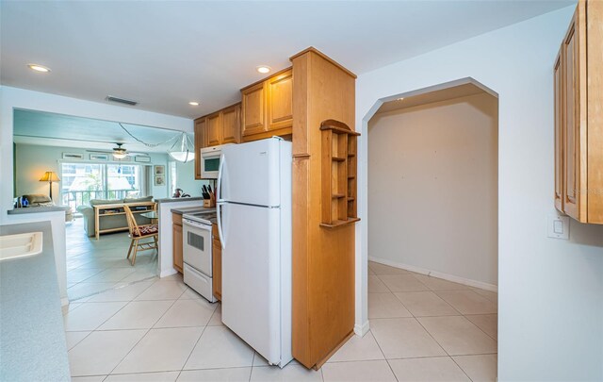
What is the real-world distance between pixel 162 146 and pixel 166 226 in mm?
4784

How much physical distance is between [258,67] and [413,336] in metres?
2.61

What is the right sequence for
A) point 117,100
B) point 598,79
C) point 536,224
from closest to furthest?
point 598,79, point 536,224, point 117,100

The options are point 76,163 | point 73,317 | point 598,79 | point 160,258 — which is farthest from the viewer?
point 76,163

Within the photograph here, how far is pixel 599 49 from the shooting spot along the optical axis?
85 cm

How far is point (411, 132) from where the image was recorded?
340cm

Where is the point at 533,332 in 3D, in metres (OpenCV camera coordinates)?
(1.34, 0.81, 1.38)

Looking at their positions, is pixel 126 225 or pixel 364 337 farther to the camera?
pixel 126 225

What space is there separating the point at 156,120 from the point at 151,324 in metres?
2.57

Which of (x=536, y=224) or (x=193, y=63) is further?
(x=193, y=63)

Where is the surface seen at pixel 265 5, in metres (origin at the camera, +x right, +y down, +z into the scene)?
(-0.19, -0.99, 1.27)

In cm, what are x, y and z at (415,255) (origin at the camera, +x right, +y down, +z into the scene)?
(163, 91, 341)

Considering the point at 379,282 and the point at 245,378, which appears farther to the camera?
the point at 379,282

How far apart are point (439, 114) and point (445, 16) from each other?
2.06 metres

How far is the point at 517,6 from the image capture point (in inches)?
49.9

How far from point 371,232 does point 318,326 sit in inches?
94.2

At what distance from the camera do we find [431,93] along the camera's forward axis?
2785 millimetres

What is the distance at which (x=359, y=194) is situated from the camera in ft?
6.92

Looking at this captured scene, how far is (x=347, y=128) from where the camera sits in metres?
1.89

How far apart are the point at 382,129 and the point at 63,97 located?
4008 millimetres

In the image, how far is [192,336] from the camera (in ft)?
6.73

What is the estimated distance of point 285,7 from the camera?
1282 millimetres

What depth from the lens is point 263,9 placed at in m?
1.31
